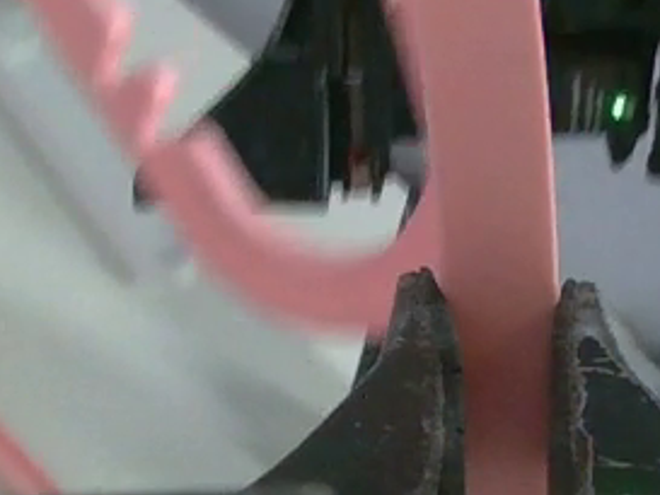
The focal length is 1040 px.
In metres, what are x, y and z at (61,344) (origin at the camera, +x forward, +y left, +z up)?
(0.588, 0.137, -0.050)

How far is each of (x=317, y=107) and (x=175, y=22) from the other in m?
0.372

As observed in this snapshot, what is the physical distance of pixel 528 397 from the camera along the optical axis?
97 mm

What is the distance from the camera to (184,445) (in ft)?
2.002

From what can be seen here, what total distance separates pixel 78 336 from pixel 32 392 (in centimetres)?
4.3

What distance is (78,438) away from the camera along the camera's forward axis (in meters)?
0.572

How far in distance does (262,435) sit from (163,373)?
0.072 metres

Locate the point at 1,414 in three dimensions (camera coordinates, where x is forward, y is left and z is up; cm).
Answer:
(55.2, 15.6, -8.0)

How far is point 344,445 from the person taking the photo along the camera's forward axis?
90 mm

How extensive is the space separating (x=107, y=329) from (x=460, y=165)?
0.512 m

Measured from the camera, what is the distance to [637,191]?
0.858 metres

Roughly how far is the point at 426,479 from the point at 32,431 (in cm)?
50.5

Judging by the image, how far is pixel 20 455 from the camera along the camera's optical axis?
1.793 ft

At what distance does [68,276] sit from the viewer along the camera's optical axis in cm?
60.8

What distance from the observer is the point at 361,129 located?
415 millimetres

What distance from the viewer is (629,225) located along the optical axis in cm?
88.4

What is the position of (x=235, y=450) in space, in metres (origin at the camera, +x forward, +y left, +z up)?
(0.631, 0.050, -0.116)

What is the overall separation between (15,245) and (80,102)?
0.104m
